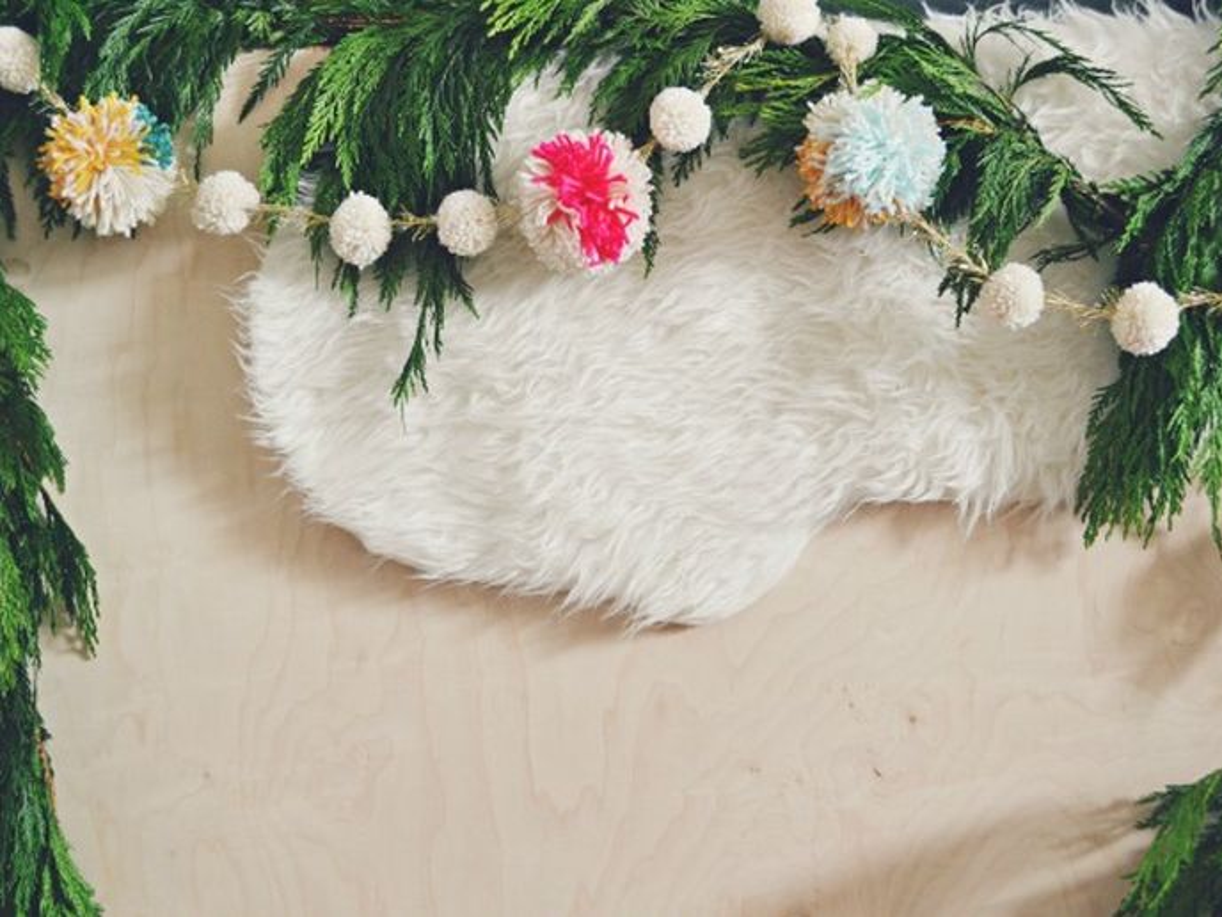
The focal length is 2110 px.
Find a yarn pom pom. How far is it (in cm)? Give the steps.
Position in the image: (871, 155)
Edges: (800, 176), (936, 132)
Size in pixels = sqrt((936 - 800)^2 + (176 - 132)^2) = 143 px
Physical size: about 7.2 cm
Distance from the camera = focal length * physical size / size in pixels = 2110 * 7.2 / 143 = 106.2 cm
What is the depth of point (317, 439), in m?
1.127
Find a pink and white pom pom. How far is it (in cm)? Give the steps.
Position in the image: (585, 201)
Edges: (579, 269), (590, 132)
Size in pixels = sqrt((590 - 579)^2 + (269 - 132)^2) = 137 px
Physical size: about 6.9 cm
Distance from the camera = focal length * physical size / size in pixels = 2110 * 6.9 / 137 = 106.3 cm
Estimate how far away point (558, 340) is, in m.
1.114
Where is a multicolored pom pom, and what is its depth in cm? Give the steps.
Position in the image: (109, 164)
Edges: (68, 111), (153, 219)
Size in pixels = sqrt((153 - 68)^2 + (219 - 111)^2) = 137 px
Physical size: about 7.2 cm
Distance from the camera = focal length * physical size / size in pixels = 2110 * 7.2 / 137 = 110.9 cm
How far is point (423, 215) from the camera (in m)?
1.110
